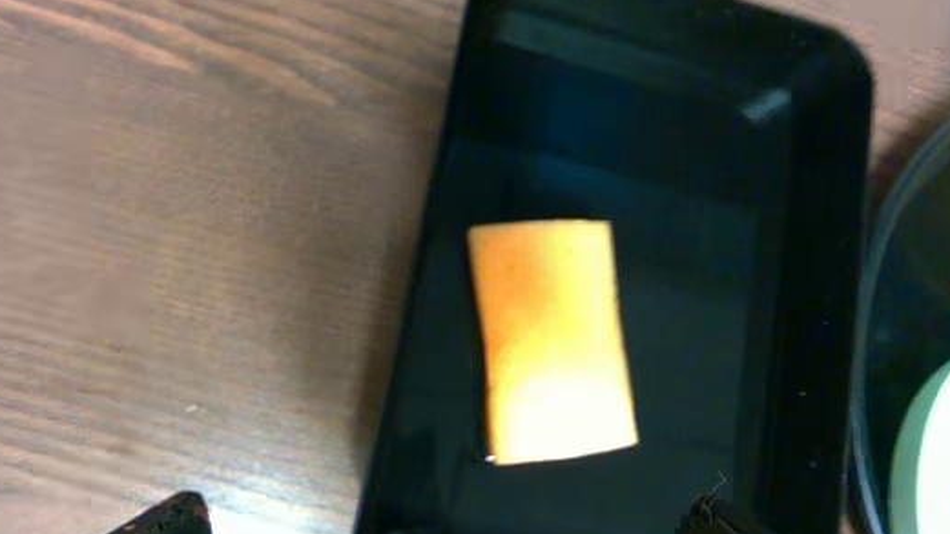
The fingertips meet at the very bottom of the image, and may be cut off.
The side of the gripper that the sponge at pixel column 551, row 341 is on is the right.
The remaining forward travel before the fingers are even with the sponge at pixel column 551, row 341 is 133 millimetres.
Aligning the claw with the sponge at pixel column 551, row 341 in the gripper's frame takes 42 millimetres to the right and 38 millimetres down.
